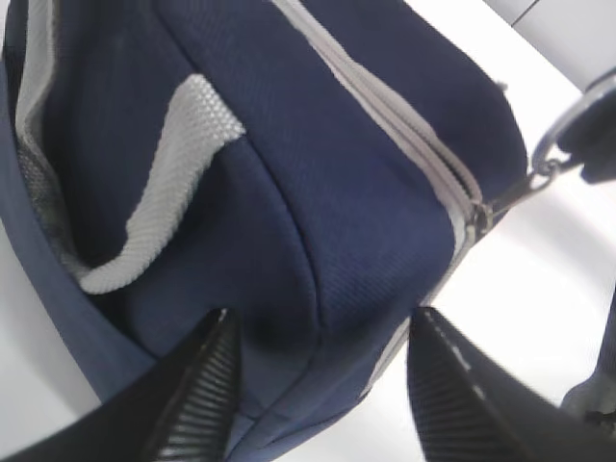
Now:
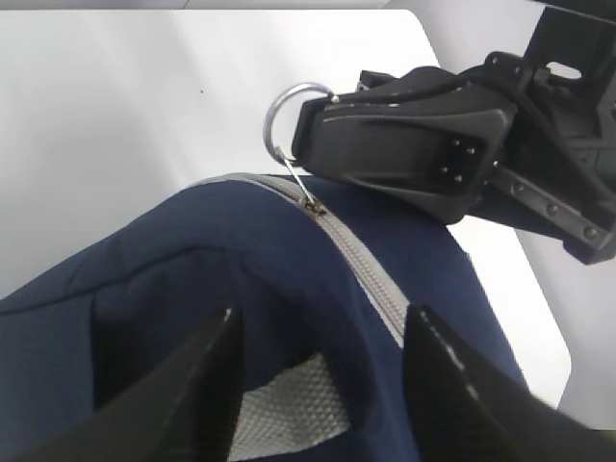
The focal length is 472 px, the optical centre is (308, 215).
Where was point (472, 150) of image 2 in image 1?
out of view
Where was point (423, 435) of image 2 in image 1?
on the gripper
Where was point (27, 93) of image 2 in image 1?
out of view
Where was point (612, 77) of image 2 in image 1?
out of view
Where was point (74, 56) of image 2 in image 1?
out of view
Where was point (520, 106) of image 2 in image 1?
out of view
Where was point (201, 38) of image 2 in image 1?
out of view
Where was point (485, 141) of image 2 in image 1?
out of view
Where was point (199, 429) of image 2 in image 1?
on the gripper
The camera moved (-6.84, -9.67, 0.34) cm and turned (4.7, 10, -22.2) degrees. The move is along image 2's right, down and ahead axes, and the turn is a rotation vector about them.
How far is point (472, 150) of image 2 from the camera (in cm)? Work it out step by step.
In image 1: out of view, so can't triangulate
Depth ~ 17.6 cm
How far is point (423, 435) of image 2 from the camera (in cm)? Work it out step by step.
In image 1: it moves with the camera, so can't triangulate
Depth ~ 10.2 cm
